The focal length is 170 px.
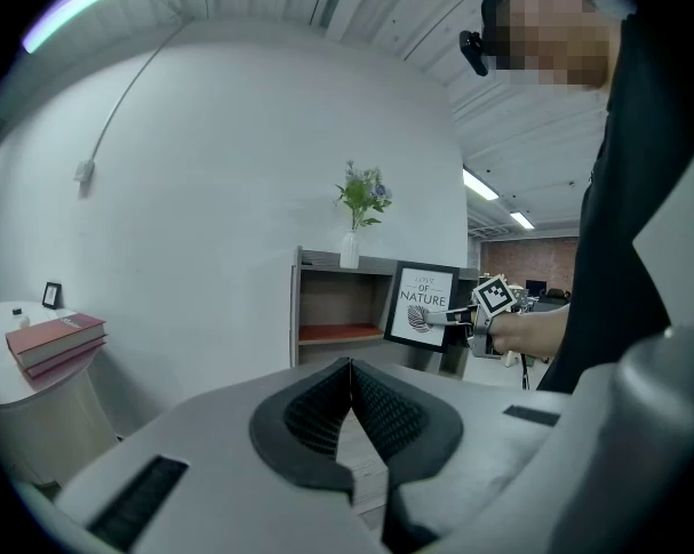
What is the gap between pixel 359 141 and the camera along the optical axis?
0.626 metres

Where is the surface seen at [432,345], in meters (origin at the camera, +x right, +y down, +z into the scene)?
(0.200, 0.162, 0.363)

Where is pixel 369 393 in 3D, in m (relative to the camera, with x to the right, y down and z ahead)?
(0.013, 0.065, 0.086)

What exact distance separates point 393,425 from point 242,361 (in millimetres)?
633

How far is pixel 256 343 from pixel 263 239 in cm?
35.1

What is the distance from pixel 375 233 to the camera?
0.671m

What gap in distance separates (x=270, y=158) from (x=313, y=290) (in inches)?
19.79

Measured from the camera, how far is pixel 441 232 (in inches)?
32.20

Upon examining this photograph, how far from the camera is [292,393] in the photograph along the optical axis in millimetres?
66

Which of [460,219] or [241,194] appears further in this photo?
[460,219]

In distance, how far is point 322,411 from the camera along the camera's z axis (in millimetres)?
76

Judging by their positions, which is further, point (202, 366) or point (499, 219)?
point (499, 219)

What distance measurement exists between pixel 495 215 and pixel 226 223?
470.0cm

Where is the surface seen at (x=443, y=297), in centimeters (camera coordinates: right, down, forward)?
(22.1, 4.8, 36.5)

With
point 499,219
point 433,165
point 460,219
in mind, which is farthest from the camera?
point 499,219

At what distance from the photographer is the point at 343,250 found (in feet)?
1.817

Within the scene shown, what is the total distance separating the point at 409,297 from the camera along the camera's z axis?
0.403m

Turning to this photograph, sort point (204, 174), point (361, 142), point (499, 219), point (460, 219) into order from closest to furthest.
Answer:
1. point (204, 174)
2. point (361, 142)
3. point (460, 219)
4. point (499, 219)

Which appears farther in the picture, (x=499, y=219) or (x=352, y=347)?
(x=499, y=219)

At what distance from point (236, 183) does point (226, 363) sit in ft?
2.027

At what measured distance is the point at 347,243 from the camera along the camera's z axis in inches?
21.49

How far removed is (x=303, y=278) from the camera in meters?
0.579

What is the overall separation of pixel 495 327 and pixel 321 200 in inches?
24.46
